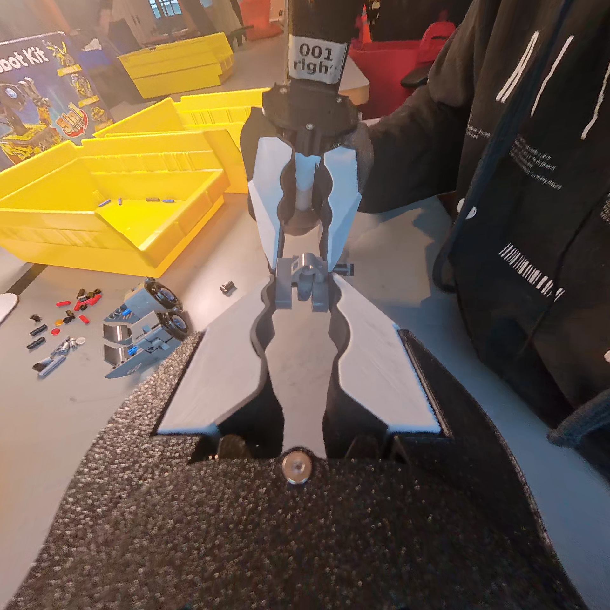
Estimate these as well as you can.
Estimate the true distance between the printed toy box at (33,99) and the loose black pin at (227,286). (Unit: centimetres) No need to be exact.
54 cm
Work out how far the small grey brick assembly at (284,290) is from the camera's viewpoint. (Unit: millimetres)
133 mm
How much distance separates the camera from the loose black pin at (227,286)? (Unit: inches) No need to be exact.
12 in
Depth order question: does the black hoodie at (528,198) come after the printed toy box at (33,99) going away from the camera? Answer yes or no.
No
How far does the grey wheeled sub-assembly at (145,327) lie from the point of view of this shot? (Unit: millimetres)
221 mm
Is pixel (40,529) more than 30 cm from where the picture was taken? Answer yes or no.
No
